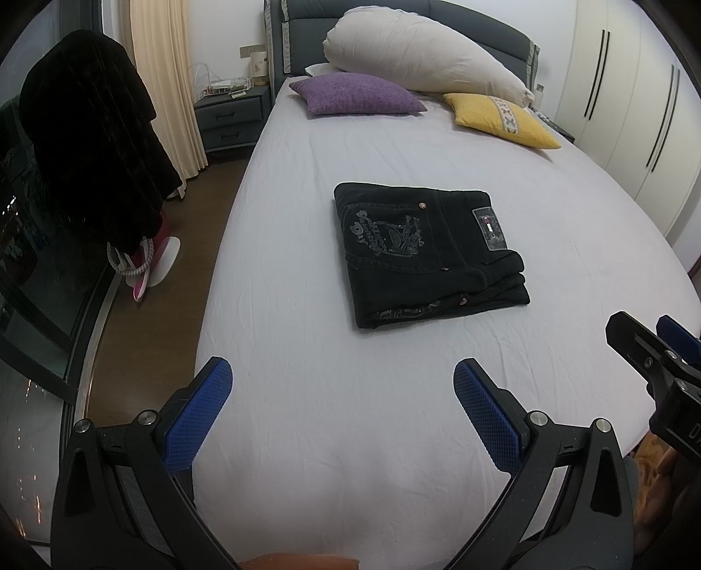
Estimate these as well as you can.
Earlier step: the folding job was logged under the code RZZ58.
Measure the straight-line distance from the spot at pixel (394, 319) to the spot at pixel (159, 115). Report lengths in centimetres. 182.4 centimeters or so.
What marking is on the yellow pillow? It has a pale decorative patterned band across it.
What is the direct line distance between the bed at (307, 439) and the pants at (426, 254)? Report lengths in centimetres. Just about 22.8 centimeters.
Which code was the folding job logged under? The folding job was logged under the code RZZ58.
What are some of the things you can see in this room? Bed, pillows, folded garment, nightstand, curtain, wardrobe
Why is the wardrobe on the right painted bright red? The wardrobe isn't red; its doors are white or cream with dark handles.
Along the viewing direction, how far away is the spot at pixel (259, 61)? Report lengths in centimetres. About 141.3 centimeters.
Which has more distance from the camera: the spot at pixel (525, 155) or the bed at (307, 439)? The spot at pixel (525, 155) lies farther out.
